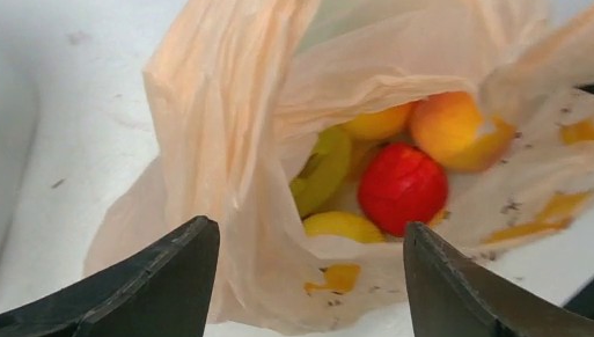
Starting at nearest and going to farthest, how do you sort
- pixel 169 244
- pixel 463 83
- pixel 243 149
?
pixel 169 244 < pixel 243 149 < pixel 463 83

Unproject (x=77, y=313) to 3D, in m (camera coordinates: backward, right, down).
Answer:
(-0.080, -0.034, 0.023)

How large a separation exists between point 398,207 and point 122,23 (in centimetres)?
29.4

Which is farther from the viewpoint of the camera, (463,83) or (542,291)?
(542,291)

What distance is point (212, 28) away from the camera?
196 mm

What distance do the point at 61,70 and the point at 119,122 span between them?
0.073 meters

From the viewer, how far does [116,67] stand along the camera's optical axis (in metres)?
0.450

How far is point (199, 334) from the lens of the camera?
0.447 ft

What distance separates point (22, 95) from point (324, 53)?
10.86 inches

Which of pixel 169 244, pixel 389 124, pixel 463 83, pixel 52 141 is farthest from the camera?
pixel 52 141

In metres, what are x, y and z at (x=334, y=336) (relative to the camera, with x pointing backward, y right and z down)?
(-0.399, 0.030, 0.135)

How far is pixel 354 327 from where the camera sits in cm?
39.8

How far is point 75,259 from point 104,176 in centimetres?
7.3

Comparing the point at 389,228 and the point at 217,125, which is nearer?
the point at 217,125

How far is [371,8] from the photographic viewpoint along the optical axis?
30.9cm

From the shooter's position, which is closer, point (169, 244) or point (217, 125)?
point (169, 244)

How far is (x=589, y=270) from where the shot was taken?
39.0cm

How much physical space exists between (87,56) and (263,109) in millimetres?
328

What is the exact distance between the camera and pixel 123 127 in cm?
44.1

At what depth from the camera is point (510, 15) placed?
281mm

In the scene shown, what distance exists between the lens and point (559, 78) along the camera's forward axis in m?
0.171

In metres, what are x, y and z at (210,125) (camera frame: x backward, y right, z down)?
(-0.195, -0.033, -0.016)

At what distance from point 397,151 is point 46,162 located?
299 millimetres
